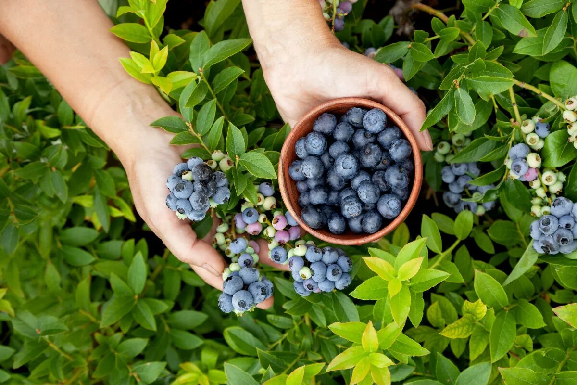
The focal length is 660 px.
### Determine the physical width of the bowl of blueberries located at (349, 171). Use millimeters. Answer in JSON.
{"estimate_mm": 111}

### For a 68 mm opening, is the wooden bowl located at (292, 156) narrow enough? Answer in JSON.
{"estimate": false}

